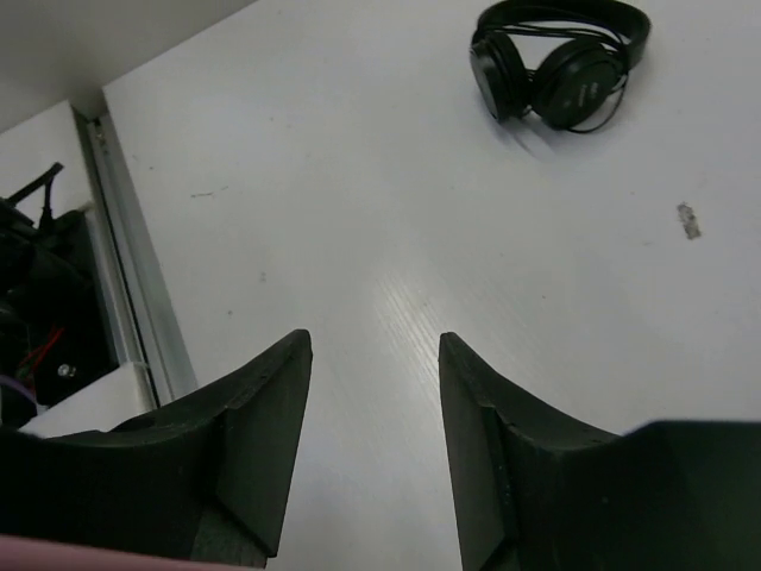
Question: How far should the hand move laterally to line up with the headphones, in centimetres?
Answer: right 15.3

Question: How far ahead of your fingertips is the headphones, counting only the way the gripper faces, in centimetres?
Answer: 26.9

